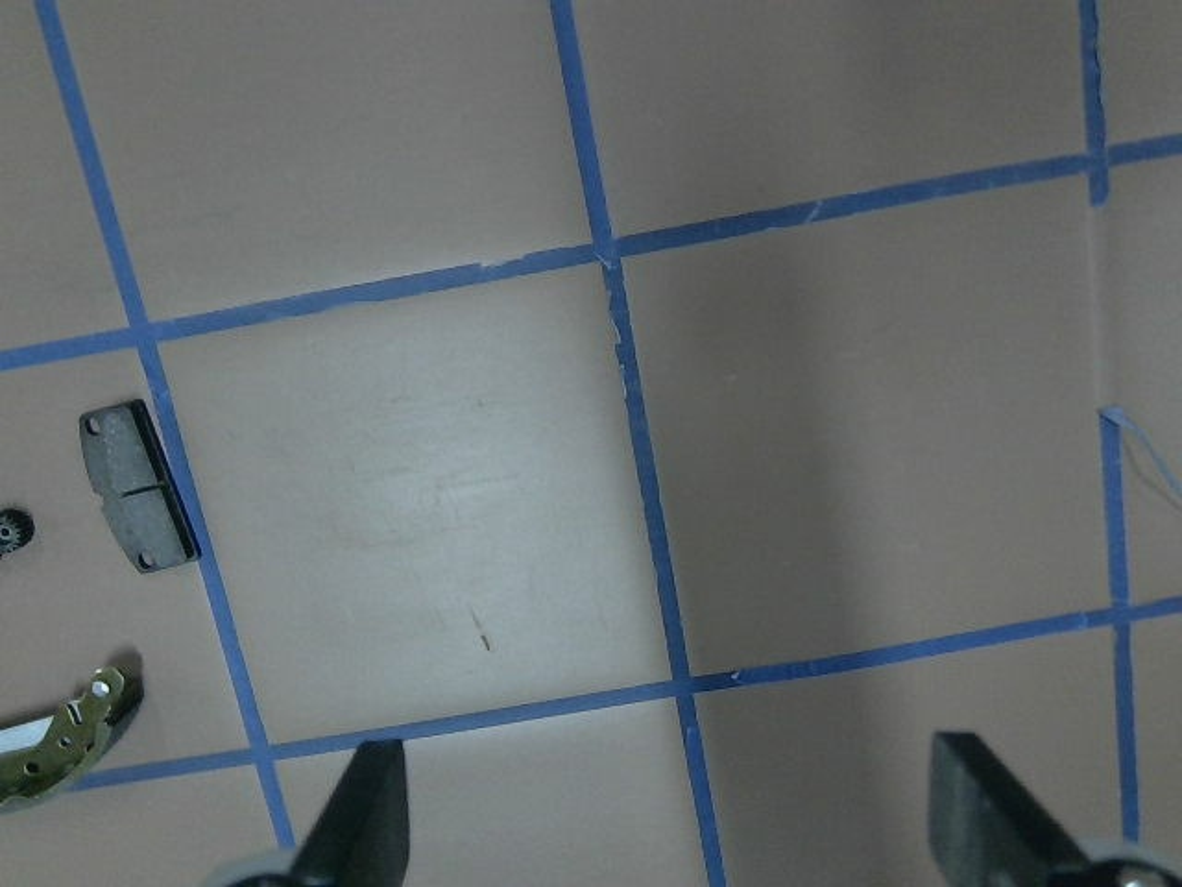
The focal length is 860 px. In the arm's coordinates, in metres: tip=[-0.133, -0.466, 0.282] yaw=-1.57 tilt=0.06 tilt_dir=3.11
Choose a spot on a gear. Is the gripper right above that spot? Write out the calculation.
Gear: at (13, 522)
Where the gripper would land: (624, 460)
Error right in the picture ≈ -0.322 m
Error up in the picture ≈ -0.025 m
Picture right, in the arm's axes = (cos(yaw), sin(yaw)) = (cos(-1.57), sin(-1.57)) = (0.001, -1.000)
Picture up, in the arm's axes = (-sin(yaw), cos(yaw)) = (1.000, 0.001)
Move = error right × picture right + error up × picture up = -0.322 × (0.001, -1.000) + (-0.025) × (1.000, 0.001) = (-0.025, 0.322) m
Target = tip + move = (-0.133, -0.466) + (-0.025, 0.322) = (-0.158, -0.144) m
Length of the move = √((-0.025)² + 0.322²) = 0.323 m
Lined up (within 0.02 m)? 0.323 ≥ 0.02, so no
